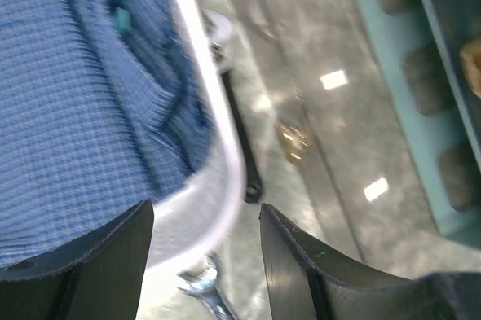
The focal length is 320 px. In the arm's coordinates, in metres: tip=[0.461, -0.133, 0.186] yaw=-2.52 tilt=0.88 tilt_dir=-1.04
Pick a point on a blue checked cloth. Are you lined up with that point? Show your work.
Blue checked cloth: pixel (85, 123)
Where the gripper would land if it went straight down: (196, 189)
Offset right in the picture ≈ -0.090 m
Offset up in the picture ≈ 0.055 m
Picture right, in the arm's axes = (cos(yaw), sin(yaw)) = (cos(-2.52), sin(-2.52)) = (-0.813, -0.582)
Picture up, in the arm's axes = (-sin(yaw), cos(yaw)) = (0.582, -0.813)
Move = offset right × picture right + offset up × picture up = -0.090 × (-0.813, -0.582) + 0.055 × (0.582, -0.813) = (0.105, 0.008) m
Target = tip + move = (0.461, -0.133) + (0.105, 0.008) = (0.566, -0.125) m
Length of the move = √(0.105² + 0.008²) = 0.105 m
Lined up (within 0.02 m)? 0.105 ≥ 0.02, so no
